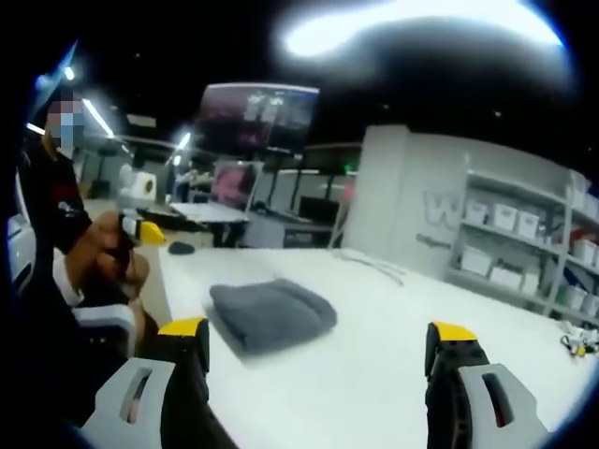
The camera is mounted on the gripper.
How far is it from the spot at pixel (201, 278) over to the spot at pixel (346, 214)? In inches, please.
approx. 109.0 inches

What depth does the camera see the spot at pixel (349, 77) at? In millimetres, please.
approx. 1965 millimetres

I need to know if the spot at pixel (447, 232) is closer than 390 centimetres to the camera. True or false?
true

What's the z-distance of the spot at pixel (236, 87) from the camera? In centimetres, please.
approx. 72.4 centimetres

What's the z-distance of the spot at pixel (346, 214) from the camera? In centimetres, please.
approx. 306.4 centimetres

